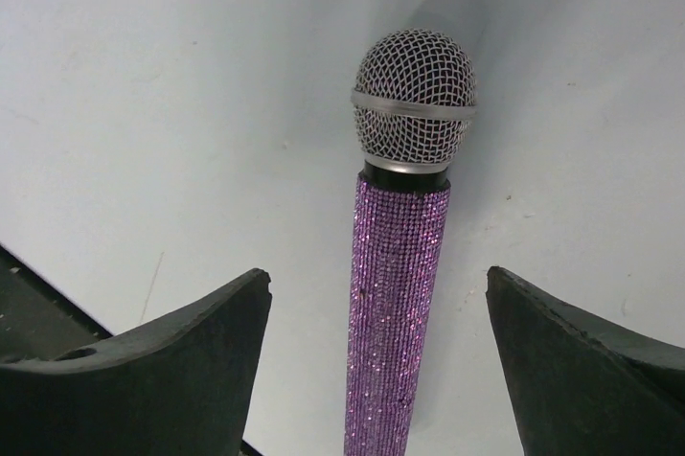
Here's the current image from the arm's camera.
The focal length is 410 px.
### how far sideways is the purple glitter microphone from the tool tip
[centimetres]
right: 1.2

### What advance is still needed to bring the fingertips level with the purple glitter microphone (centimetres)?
4.2

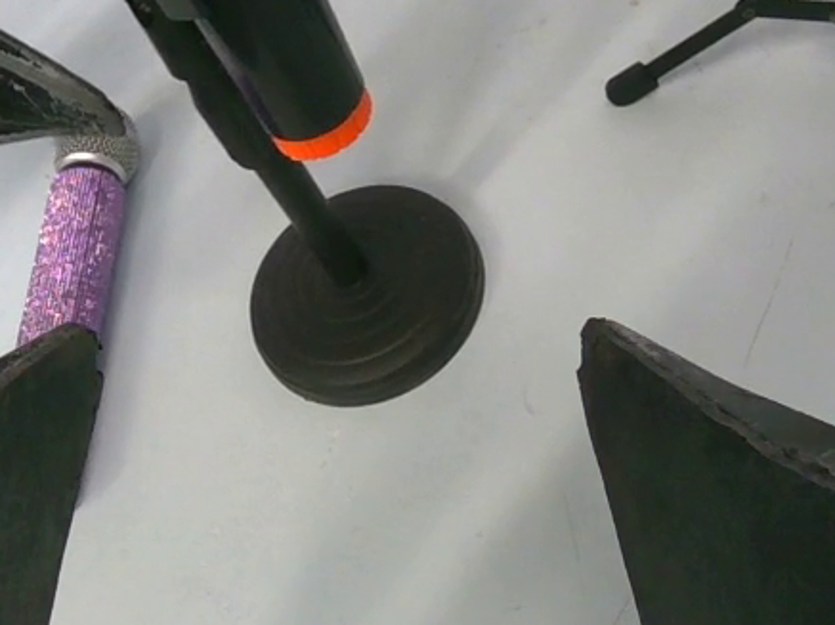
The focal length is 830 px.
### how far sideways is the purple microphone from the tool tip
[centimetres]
left: 13.5

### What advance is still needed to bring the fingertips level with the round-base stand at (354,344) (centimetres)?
10.8

